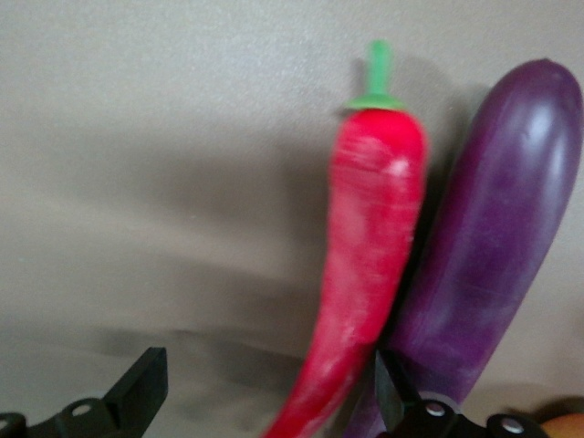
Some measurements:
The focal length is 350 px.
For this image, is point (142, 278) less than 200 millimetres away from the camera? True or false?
True.
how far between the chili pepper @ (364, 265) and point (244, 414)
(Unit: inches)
About 4.1 inches.
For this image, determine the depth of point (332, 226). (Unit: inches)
About 5.1 inches.
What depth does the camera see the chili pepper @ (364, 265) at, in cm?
About 12.5 centimetres.
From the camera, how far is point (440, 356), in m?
About 0.135 metres.
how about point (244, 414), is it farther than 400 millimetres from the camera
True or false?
False.
